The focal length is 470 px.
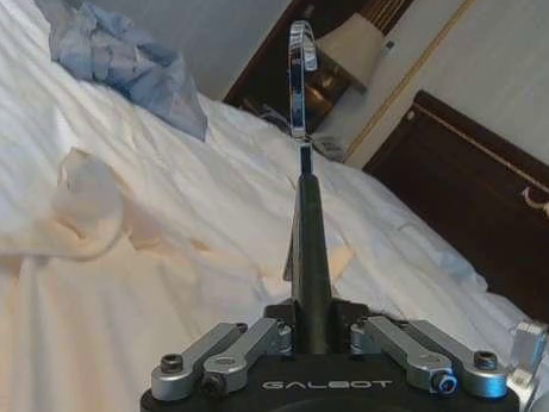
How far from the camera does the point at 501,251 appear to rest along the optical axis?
1952mm

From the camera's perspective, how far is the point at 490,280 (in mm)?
1955

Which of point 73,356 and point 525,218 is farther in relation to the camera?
point 525,218

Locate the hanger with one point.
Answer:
[298, 93]

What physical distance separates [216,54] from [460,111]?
2.115 metres

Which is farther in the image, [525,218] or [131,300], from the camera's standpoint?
[525,218]

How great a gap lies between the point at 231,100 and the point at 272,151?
245.1cm

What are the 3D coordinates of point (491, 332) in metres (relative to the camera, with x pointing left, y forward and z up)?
(-0.521, 1.109, -0.305)

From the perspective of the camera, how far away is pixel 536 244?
1865 mm

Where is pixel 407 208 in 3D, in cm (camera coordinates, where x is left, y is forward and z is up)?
(-63.1, 220.5, -1.4)

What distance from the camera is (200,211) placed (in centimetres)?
76.4

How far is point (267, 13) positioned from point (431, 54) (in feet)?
5.333

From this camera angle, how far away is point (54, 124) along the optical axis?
66.7 centimetres

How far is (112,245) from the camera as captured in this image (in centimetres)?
48.3

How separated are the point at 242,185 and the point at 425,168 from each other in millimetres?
1540

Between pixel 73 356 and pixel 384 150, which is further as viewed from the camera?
pixel 384 150

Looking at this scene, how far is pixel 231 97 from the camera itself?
3.906 metres

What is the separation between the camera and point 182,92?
117.3cm
